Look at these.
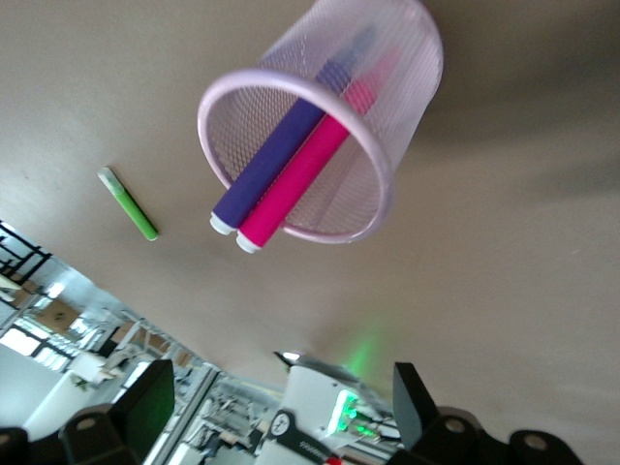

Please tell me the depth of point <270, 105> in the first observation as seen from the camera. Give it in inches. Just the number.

7.0

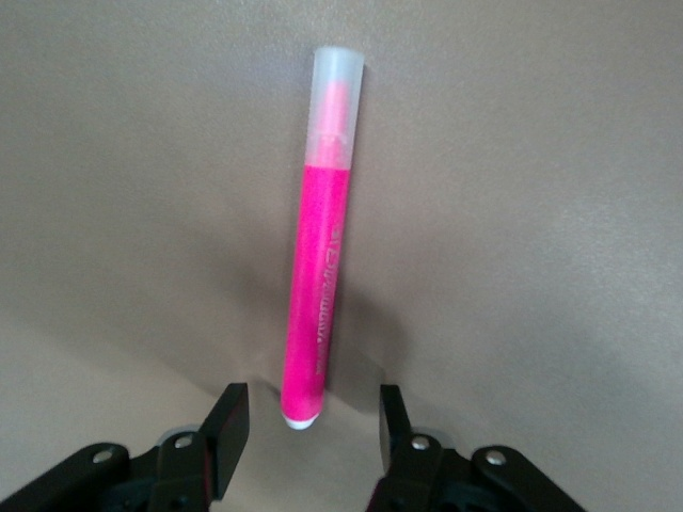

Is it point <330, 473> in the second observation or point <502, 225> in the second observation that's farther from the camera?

point <330, 473> in the second observation

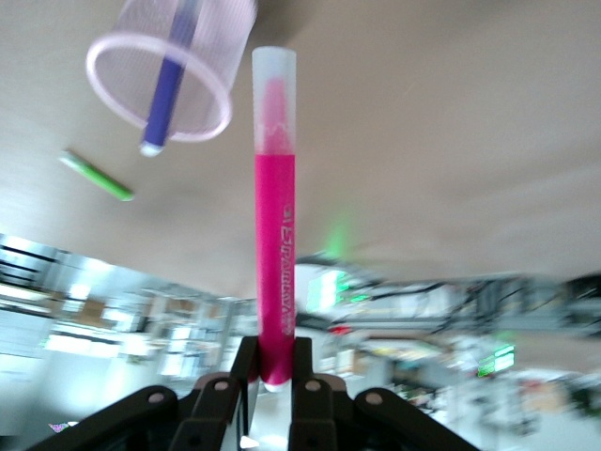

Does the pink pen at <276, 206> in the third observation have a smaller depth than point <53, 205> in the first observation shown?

Yes.

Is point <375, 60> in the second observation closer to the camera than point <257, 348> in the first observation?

Yes.

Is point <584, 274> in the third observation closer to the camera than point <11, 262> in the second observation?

No.

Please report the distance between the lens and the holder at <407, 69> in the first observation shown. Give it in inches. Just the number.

6.1

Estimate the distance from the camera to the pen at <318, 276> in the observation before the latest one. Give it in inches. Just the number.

5.3

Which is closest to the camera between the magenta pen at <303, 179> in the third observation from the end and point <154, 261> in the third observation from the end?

magenta pen at <303, 179> in the third observation from the end

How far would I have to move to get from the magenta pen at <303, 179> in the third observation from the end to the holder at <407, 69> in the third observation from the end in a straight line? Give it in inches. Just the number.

2.6

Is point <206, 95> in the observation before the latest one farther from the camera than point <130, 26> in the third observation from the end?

No.

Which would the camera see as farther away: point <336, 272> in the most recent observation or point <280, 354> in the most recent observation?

point <336, 272> in the most recent observation

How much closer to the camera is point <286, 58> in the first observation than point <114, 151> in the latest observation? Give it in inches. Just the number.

13.6

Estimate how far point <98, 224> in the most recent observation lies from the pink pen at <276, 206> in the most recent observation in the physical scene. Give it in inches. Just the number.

30.1

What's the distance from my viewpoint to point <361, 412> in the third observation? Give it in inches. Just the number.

4.2

